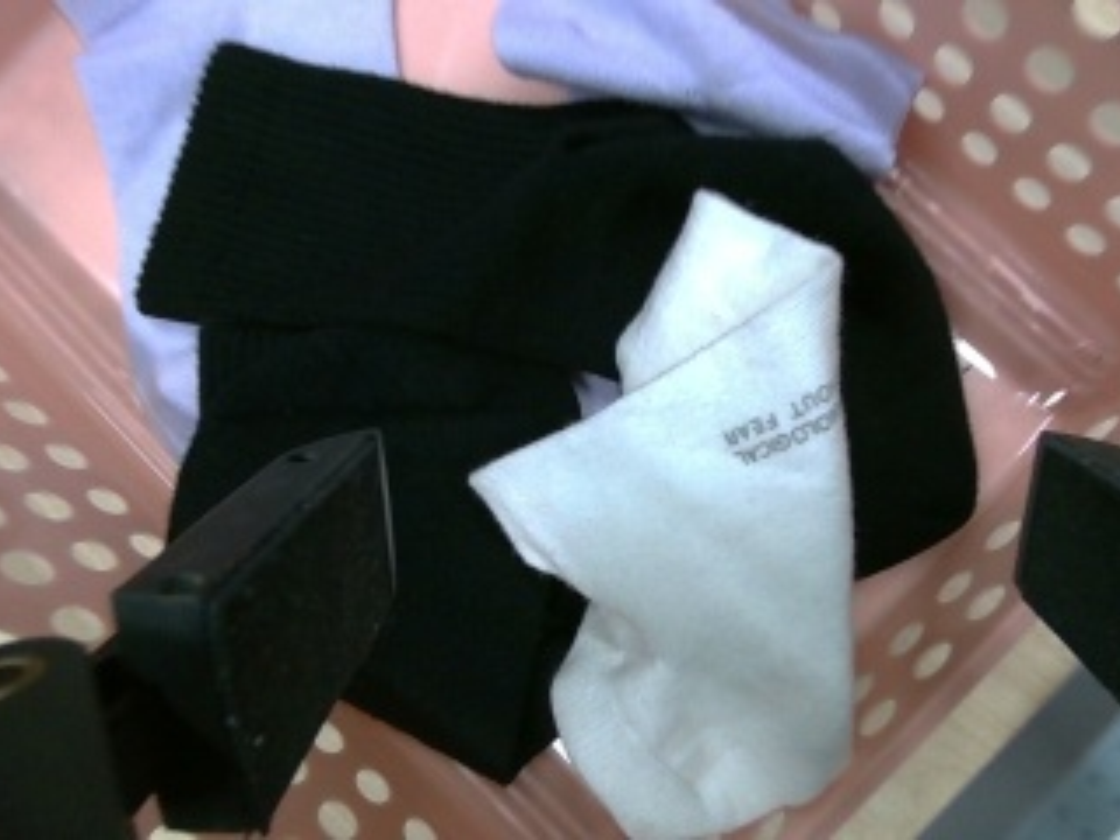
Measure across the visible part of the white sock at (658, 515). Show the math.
Actual span ≈ 6.3 cm
Edge pixels: (503, 522), (853, 507)
Span in pixels = √((853 − 503)² + (522 − 507)²) = 350 px
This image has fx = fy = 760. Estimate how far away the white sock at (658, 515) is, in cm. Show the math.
Distance = focal length × actual span / span in pixels = 760 × 6.3 / 350 = 13.7 cm
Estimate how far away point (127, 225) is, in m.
0.196
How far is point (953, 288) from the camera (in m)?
0.181
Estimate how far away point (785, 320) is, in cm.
12.9
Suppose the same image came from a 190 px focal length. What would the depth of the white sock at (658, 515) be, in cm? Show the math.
Distance = focal length × actual span / span in pixels = 190 × 6.3 / 350 = 3.4 cm
